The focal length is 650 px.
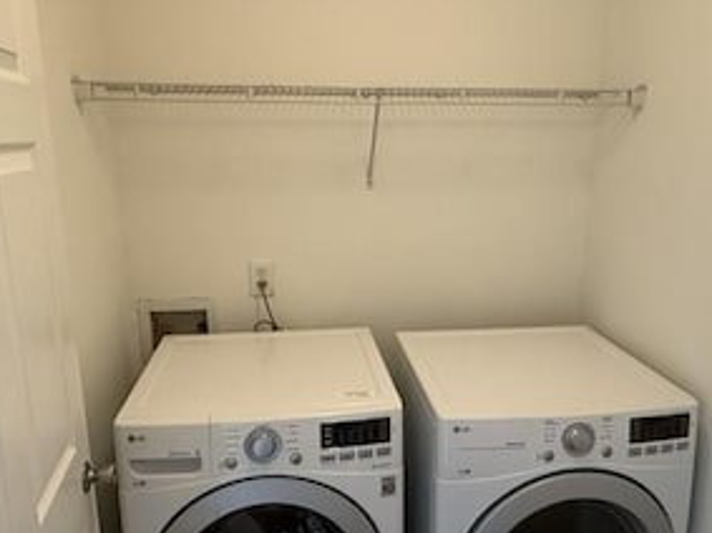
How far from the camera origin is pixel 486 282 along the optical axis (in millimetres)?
2208

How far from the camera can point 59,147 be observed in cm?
157

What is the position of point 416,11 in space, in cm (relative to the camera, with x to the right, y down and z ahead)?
(20, -78, 203)

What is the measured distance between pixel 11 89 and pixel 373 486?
1.06 meters

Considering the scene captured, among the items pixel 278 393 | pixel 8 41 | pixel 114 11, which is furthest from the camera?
pixel 114 11

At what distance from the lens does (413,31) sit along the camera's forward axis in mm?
2037

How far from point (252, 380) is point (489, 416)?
23.7 inches

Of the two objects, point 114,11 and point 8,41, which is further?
point 114,11

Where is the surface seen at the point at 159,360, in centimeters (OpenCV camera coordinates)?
(-54, 27, 182)

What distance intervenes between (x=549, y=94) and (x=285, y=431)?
1.26 meters

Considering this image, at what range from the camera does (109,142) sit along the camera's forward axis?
196 cm

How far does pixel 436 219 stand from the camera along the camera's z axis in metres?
2.15

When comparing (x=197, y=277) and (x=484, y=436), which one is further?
(x=197, y=277)

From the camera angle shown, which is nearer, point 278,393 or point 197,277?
point 278,393

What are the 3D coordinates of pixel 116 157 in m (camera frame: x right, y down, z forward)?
(-0.71, -0.32, 2.00)

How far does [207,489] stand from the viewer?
142cm

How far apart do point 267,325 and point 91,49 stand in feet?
3.10

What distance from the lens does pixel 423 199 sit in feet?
7.01

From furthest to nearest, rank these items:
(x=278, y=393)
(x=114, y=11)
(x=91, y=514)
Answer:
1. (x=114, y=11)
2. (x=278, y=393)
3. (x=91, y=514)

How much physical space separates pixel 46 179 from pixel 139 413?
576 mm

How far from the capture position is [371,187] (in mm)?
2111

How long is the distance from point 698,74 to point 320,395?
1244 mm

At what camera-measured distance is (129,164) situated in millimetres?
2019
